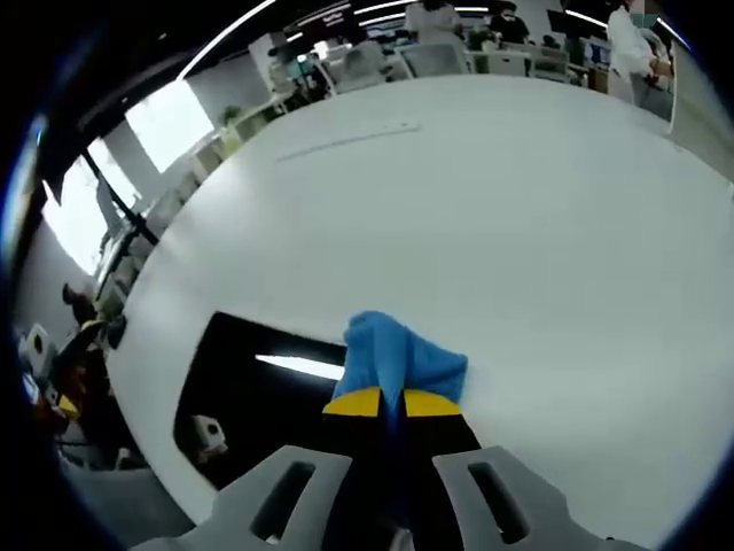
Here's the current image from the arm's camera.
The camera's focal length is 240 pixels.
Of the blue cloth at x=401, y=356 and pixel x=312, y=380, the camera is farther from pixel x=312, y=380.
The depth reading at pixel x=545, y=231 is 16.7 centimeters.
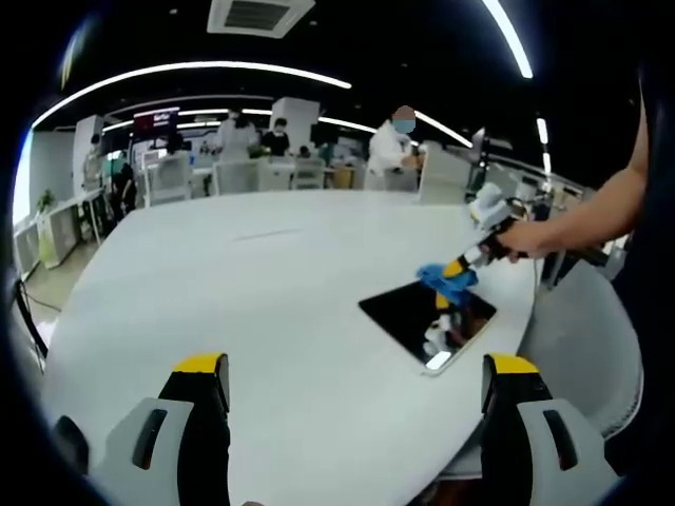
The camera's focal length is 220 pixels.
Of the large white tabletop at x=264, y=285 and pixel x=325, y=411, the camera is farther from the large white tabletop at x=264, y=285.
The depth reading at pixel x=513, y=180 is 405.6 centimeters.
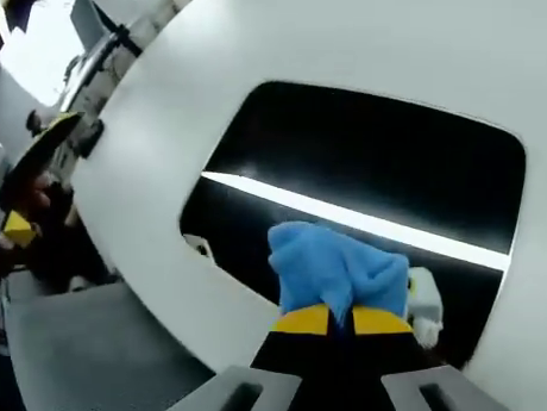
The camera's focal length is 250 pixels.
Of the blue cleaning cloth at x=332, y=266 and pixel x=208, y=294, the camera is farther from pixel x=208, y=294.
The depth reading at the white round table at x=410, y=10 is 17.8 centimeters.
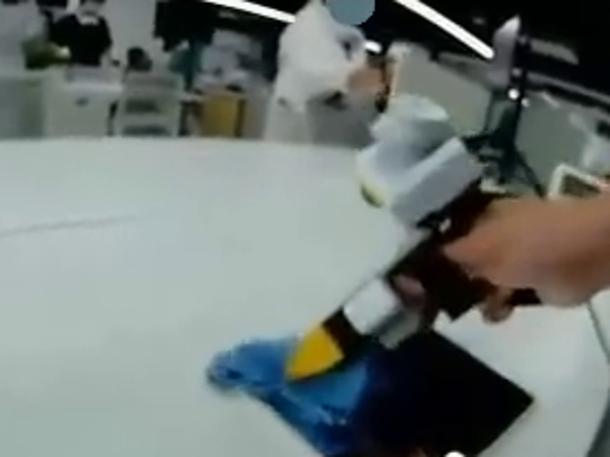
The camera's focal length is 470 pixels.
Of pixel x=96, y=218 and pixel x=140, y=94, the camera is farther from pixel x=140, y=94.
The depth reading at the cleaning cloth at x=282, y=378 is 30.9 centimeters.
